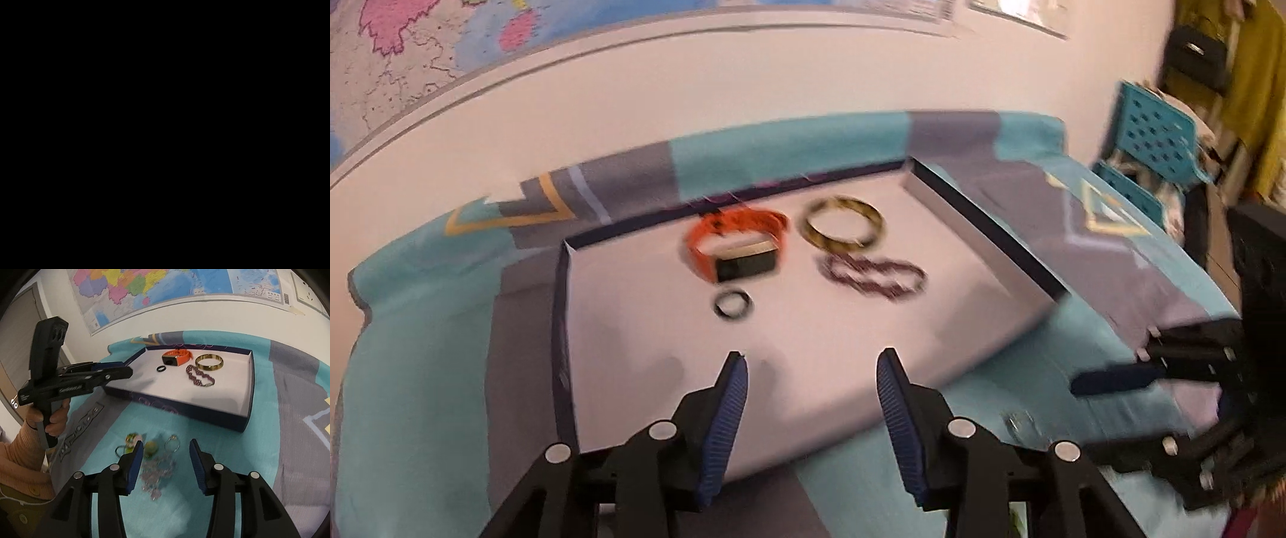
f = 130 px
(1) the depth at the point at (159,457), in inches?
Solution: ~5.9 inches
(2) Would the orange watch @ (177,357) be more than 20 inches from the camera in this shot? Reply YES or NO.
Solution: NO
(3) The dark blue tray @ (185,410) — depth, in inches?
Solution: ~6.4 inches
